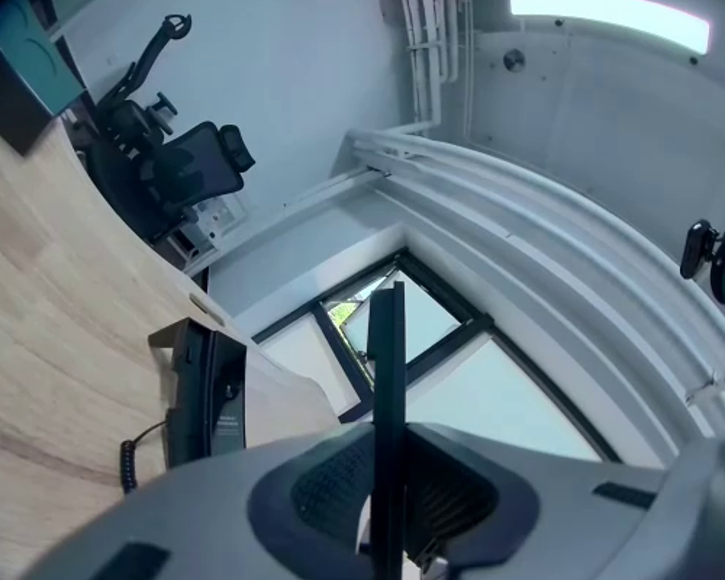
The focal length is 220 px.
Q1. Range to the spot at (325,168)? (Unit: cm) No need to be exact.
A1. Looks like 208 cm.

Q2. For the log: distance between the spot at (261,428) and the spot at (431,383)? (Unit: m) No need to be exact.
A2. The distance is about 0.98 m.

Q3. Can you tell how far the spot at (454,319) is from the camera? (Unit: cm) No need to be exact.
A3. About 134 cm.

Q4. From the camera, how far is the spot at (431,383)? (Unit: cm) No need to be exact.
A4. The spot at (431,383) sits about 110 cm away.

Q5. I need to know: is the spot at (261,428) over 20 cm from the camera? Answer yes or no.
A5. yes

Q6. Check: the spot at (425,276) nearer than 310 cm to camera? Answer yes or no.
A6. yes

